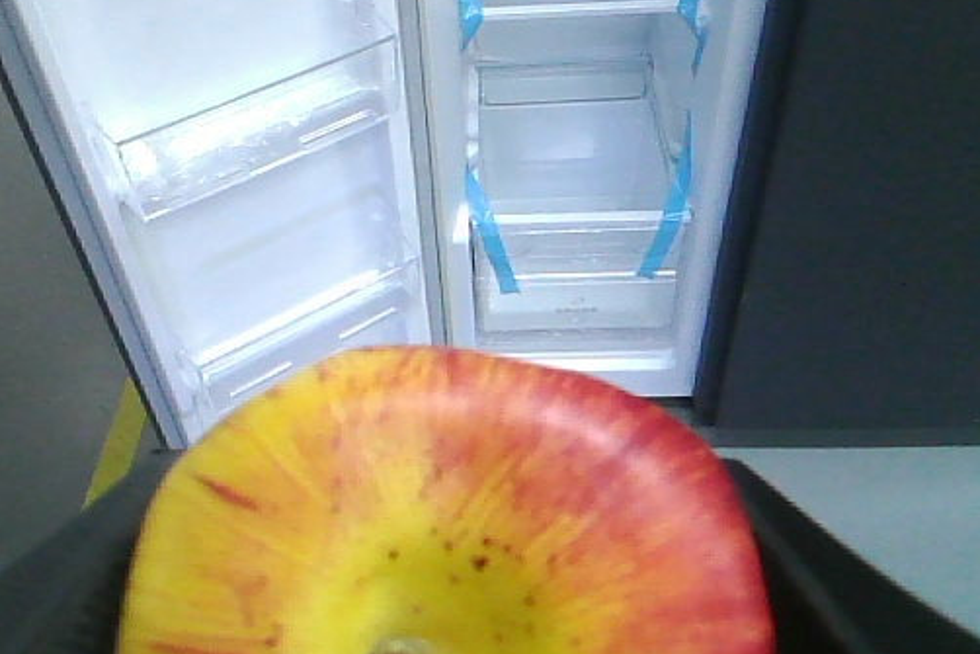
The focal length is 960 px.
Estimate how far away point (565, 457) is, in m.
0.094
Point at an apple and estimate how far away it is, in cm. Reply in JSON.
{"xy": [442, 567], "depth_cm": 9.0}
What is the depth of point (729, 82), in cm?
111.2
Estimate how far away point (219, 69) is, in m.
0.873
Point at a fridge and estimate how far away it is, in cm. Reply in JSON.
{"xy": [346, 94], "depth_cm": 93.0}
